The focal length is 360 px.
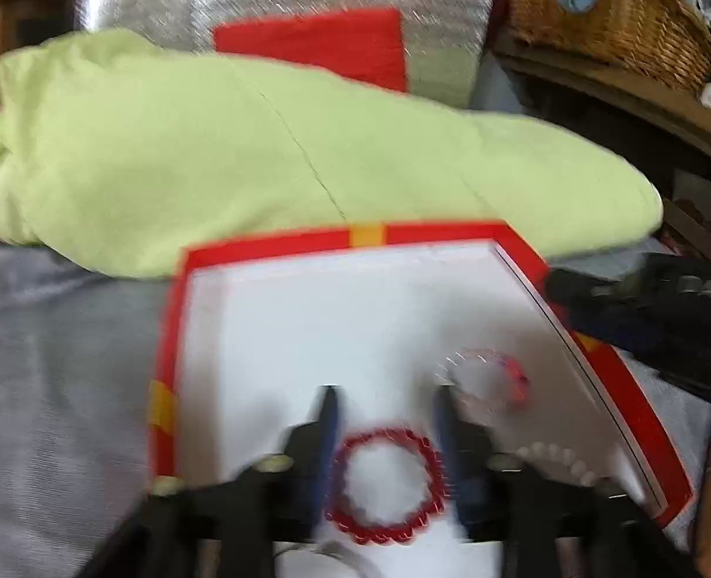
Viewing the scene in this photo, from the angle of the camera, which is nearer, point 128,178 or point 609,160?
point 128,178

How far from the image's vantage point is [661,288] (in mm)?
77

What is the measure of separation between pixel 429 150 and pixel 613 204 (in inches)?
8.64

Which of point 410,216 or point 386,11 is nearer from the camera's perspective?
point 410,216

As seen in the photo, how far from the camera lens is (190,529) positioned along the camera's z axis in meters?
0.063

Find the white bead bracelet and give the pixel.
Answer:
(565, 465)

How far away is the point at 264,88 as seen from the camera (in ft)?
0.789

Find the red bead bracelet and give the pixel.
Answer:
(386, 488)

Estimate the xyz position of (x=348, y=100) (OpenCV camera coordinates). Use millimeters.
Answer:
(-8, -156, 267)

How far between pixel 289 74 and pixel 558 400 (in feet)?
1.053

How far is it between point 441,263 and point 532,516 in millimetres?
237

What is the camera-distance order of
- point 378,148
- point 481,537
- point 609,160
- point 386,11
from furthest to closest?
1. point 386,11
2. point 609,160
3. point 378,148
4. point 481,537

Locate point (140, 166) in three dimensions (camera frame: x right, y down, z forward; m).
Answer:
(-0.157, -0.089, 0.215)

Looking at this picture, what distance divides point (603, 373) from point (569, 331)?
0.041 m

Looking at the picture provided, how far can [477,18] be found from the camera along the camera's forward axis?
0.635 m

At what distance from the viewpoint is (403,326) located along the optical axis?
0.753 feet

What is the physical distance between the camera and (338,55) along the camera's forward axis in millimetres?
623

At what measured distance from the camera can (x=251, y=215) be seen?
257 millimetres

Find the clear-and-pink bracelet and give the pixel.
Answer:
(485, 376)

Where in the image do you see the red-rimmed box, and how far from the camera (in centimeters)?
(642,411), 15.5 centimeters

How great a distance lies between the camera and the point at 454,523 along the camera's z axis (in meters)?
0.137
